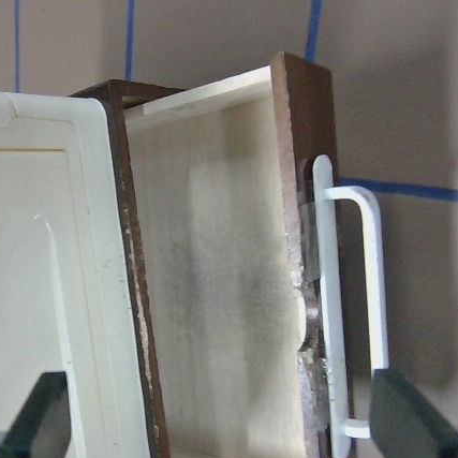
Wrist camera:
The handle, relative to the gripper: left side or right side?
right

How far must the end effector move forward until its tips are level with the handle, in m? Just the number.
0.151

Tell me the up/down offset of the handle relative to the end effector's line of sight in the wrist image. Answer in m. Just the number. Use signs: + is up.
-0.107

